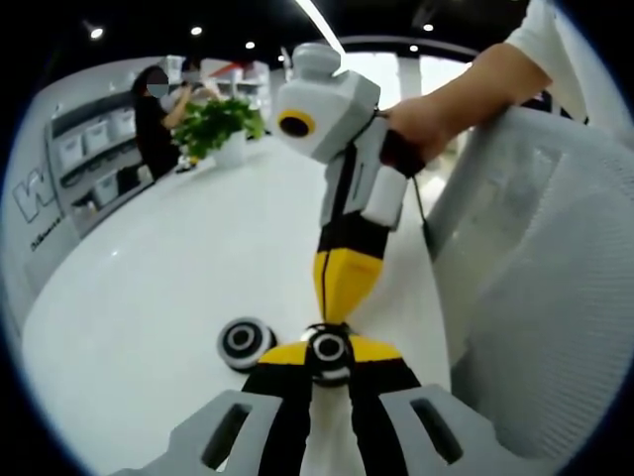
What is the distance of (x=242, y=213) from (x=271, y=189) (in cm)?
10.6

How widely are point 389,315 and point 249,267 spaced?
0.155m

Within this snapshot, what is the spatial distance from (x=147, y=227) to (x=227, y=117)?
0.453 m

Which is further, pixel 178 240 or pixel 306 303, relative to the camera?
pixel 178 240

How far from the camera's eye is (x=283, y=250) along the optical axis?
24.4cm

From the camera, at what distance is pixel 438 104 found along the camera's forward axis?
0.140 m

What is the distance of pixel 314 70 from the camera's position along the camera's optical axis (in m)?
0.107

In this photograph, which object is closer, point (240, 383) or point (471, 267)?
point (240, 383)

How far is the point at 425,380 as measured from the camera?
0.107m

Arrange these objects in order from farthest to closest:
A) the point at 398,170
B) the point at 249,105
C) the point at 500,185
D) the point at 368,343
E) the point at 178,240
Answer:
1. the point at 249,105
2. the point at 178,240
3. the point at 500,185
4. the point at 398,170
5. the point at 368,343

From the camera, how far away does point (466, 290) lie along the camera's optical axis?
0.165m

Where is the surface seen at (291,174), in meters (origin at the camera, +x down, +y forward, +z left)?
(-0.175, 0.502, 0.080)

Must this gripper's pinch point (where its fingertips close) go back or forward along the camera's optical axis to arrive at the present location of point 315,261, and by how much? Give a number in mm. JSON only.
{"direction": "forward", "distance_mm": 40}

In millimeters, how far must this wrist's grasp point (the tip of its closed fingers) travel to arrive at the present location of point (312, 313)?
53

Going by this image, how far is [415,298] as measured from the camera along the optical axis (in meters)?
0.167

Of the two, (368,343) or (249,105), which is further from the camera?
(249,105)

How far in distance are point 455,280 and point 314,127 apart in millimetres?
189

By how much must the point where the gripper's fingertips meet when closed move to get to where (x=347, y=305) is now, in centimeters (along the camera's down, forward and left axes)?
(-2.2, 0.7, -1.0)

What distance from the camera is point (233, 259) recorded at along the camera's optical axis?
23.8cm

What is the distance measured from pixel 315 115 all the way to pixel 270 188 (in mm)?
326

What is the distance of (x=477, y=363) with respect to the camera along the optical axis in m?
0.108

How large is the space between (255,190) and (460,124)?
40.2cm

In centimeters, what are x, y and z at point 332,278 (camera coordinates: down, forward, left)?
(2.0, 12.3, -0.5)

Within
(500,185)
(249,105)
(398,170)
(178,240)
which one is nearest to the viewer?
(398,170)

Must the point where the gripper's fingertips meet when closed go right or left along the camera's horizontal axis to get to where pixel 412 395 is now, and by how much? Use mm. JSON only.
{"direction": "right", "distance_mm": 27}

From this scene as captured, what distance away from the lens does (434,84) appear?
10.873 ft

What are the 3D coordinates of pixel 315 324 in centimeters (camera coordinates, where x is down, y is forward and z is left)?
(5.4, 13.6, 0.6)
